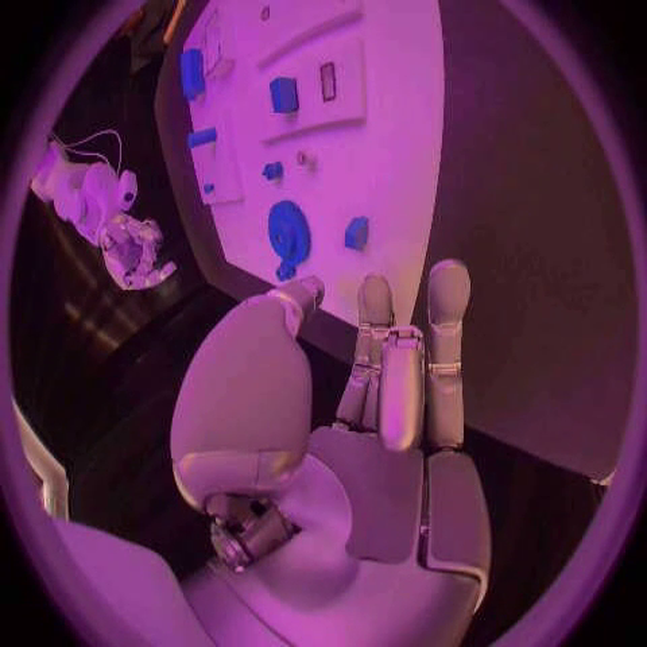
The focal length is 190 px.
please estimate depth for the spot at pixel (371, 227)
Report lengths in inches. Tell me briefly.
Maybe 5.5 in.
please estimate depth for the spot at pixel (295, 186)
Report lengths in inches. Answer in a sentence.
Its depth is about 6.3 in.
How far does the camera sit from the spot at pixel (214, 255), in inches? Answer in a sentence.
The spot at pixel (214, 255) sits about 15.6 in away.
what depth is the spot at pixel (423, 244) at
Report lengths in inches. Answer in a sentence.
It's roughly 4.8 in from the lens.
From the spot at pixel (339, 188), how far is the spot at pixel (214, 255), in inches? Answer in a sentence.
It's about 15.5 in.
